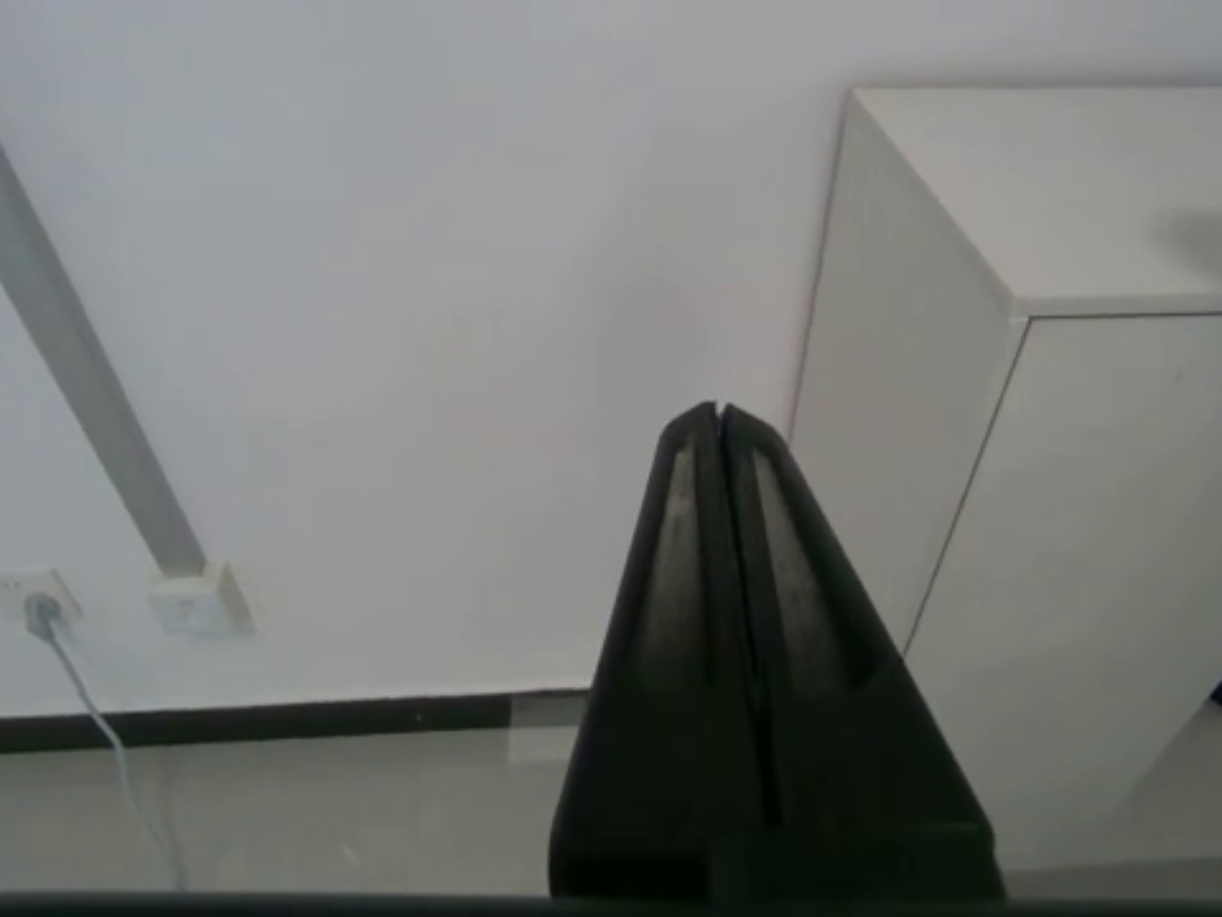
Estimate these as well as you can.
- How far is the plugged wall socket at column 199, row 602 from where the picture was taken, in centimetres?
- 84.8 cm.
- I'm about to grab the plugged wall socket at column 199, row 602. How wide is it, in centimetres?
- 8.6 cm.
